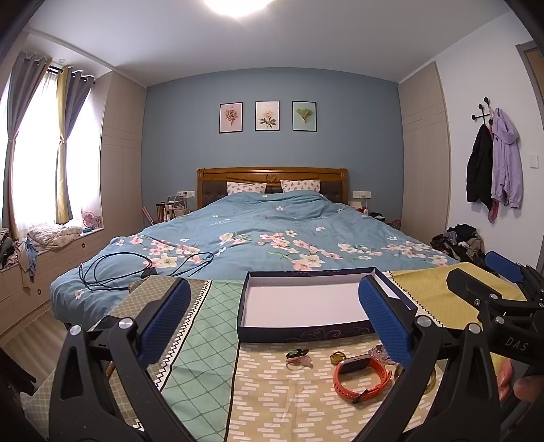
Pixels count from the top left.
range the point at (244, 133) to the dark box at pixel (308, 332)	2.46 meters.
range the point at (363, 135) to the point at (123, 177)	3.09 meters.
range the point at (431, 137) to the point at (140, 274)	2.70 meters.
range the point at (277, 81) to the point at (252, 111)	0.53 meters.
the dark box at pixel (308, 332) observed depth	0.26 meters.
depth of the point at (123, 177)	2.11 meters.
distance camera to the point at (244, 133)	2.38 meters.
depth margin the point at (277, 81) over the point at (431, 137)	0.55 meters.
